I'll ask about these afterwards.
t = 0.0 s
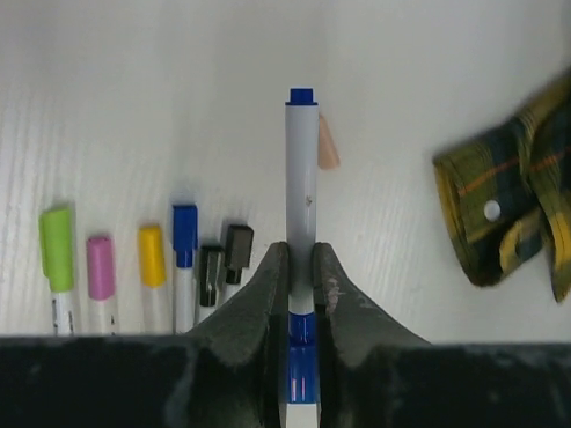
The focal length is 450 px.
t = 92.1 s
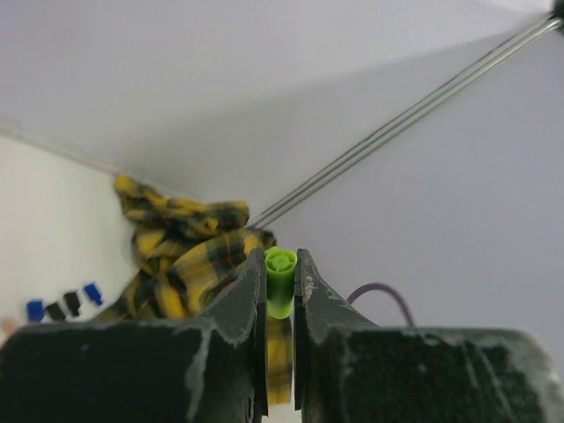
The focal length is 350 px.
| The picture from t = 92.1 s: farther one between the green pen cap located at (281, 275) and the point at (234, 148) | The point at (234, 148). |
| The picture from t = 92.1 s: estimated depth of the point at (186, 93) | 58.2 cm. |
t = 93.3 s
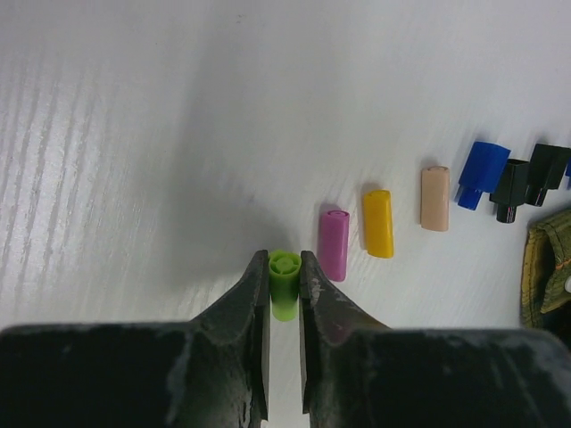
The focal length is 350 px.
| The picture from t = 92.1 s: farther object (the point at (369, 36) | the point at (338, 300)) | The point at (369, 36). |
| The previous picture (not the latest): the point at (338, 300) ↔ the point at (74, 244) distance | 51.8 cm. |
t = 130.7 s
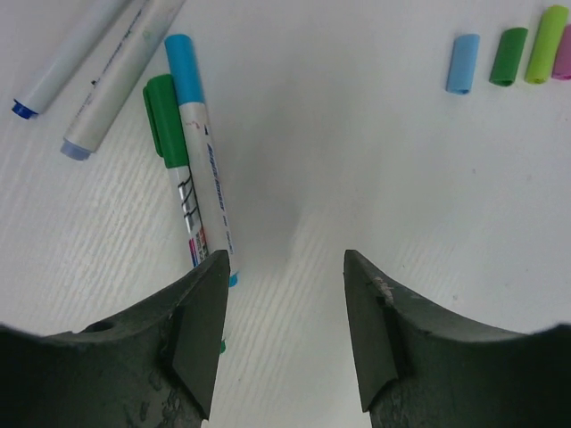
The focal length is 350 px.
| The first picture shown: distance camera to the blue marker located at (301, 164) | 13.4 cm. |
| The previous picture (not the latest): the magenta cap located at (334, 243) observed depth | 15.2 cm. |
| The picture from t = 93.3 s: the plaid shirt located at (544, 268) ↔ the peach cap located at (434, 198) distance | 11.0 cm. |
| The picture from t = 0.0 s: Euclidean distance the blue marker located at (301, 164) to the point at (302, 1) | 15.2 cm. |
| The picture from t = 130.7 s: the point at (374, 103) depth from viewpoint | 19.0 cm. |
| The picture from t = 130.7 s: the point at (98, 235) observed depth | 16.6 cm. |
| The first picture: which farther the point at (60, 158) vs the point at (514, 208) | The point at (514, 208). |
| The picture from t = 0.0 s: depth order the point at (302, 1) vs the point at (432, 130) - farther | The point at (432, 130). |
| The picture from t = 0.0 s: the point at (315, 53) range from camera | 25.3 cm. |
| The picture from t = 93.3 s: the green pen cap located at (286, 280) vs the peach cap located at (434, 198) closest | The green pen cap. |
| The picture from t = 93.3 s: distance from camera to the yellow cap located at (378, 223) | 15.7 cm. |
